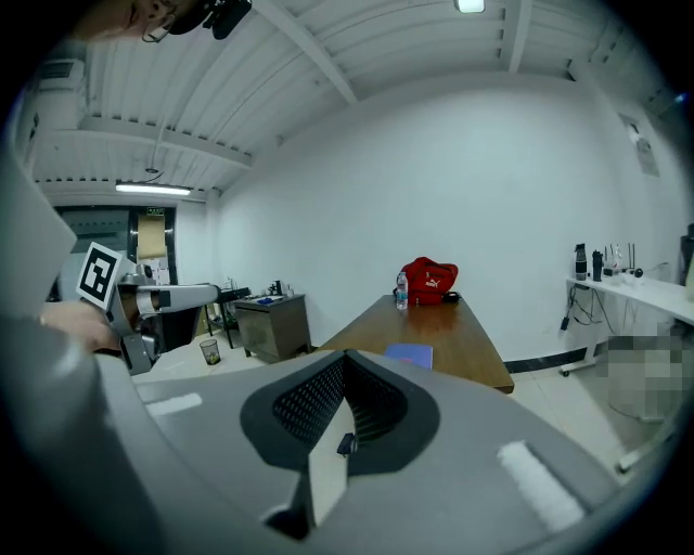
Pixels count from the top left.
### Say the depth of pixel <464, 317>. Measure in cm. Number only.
65.8

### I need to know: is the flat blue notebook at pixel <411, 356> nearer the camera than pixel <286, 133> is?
Yep.

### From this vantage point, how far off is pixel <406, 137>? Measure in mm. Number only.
1098

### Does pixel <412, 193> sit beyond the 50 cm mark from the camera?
Yep.

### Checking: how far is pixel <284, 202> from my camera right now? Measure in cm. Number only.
177.7

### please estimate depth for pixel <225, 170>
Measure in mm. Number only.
2169

